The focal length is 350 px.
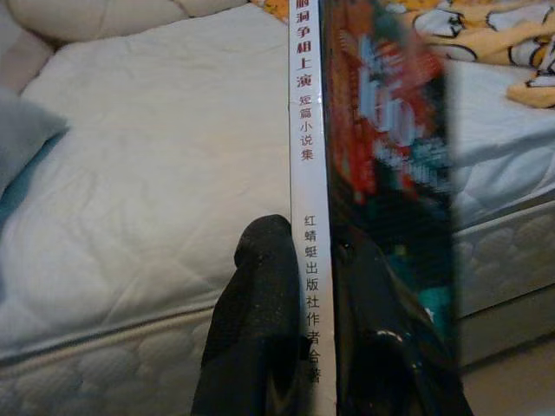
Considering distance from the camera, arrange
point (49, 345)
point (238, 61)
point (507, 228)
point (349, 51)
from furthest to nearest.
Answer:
1. point (238, 61)
2. point (507, 228)
3. point (49, 345)
4. point (349, 51)

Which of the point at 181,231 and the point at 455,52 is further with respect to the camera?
the point at 455,52

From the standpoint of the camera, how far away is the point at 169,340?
1.432ft

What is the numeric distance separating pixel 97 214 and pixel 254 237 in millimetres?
437

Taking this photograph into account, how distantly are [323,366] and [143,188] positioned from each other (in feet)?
1.52

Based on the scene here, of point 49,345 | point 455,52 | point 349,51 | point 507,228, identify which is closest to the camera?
point 349,51

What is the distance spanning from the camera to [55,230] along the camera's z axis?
44.3 centimetres

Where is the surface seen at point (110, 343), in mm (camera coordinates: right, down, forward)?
(-201, 159, 420)

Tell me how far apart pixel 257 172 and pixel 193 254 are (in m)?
0.14

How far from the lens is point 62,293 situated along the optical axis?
403mm

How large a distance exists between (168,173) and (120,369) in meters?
0.26

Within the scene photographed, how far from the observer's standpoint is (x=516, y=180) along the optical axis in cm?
47.8

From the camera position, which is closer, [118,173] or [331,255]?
[331,255]

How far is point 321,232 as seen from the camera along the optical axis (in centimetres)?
7.8

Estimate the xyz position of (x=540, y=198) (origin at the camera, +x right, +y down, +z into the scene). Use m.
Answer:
(0.369, -0.016, 0.499)

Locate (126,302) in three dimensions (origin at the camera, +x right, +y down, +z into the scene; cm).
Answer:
(-17.8, 10.8, 40.9)

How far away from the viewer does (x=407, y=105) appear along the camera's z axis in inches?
6.37

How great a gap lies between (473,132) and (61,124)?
27.61 inches

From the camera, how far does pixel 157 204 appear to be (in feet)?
1.51

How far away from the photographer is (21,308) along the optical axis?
1.295 feet

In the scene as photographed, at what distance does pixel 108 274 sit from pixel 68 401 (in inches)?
7.27

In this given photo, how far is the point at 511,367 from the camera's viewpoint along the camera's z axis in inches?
32.34

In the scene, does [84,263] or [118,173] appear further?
[118,173]
